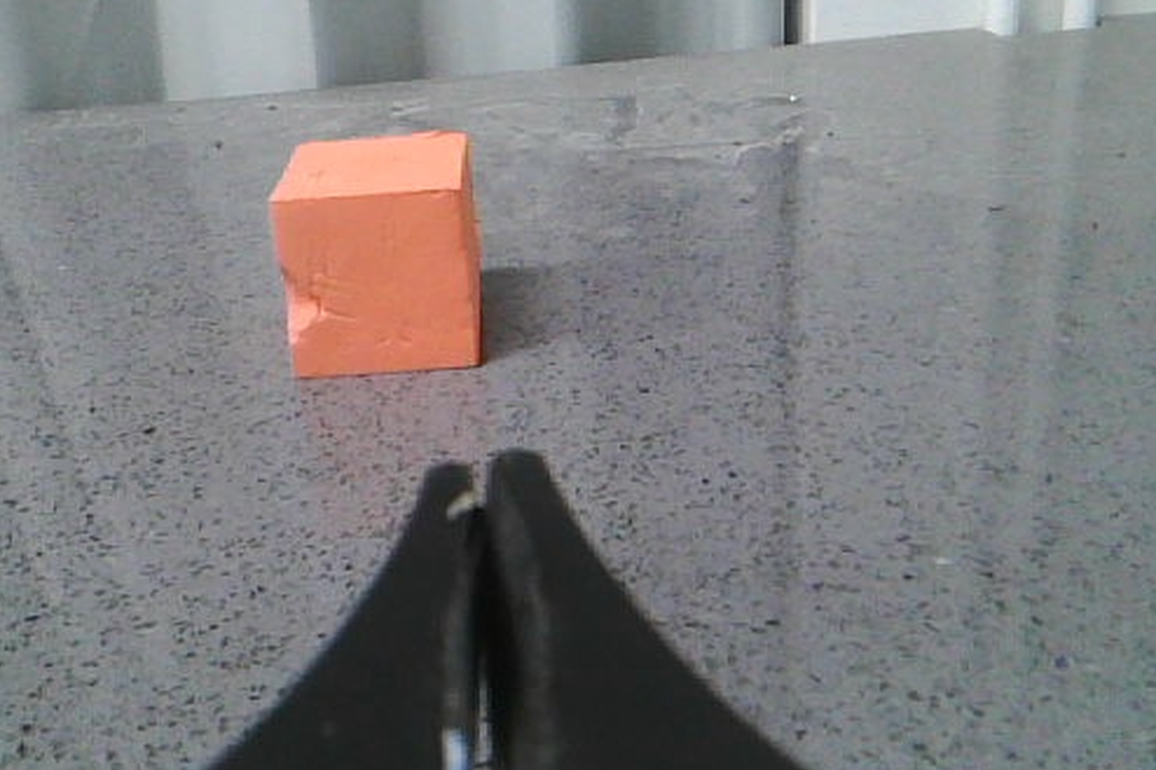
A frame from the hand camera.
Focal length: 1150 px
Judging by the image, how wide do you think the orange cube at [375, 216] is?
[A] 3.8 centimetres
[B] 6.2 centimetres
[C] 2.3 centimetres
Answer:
[B] 6.2 centimetres
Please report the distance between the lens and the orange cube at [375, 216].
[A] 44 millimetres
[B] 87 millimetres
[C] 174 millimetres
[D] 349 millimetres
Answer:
[D] 349 millimetres
